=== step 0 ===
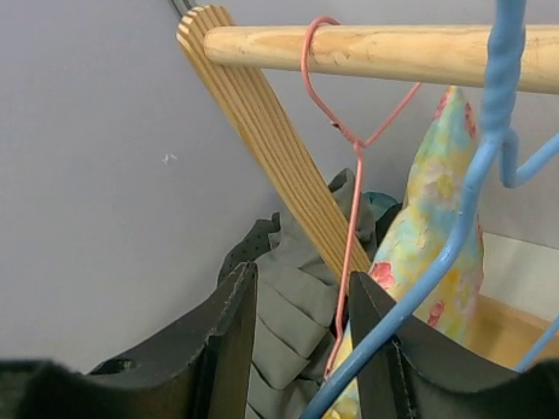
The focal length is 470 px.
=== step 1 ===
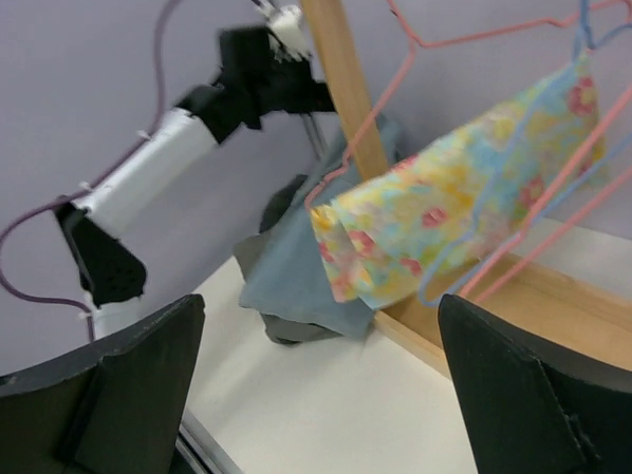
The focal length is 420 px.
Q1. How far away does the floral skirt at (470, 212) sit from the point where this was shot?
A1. 50.6 cm

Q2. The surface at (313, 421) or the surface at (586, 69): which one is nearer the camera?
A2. the surface at (586, 69)

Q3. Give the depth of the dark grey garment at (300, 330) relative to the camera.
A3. 72.7 cm

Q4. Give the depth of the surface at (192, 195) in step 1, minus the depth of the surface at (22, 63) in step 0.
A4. 24.4 cm

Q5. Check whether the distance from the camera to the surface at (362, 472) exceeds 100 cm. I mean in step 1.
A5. no

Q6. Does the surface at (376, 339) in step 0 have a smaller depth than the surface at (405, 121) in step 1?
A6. yes

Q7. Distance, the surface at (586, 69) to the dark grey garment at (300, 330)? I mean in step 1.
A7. 58.2 cm

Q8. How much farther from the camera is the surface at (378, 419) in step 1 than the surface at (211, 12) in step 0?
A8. 25.6 cm

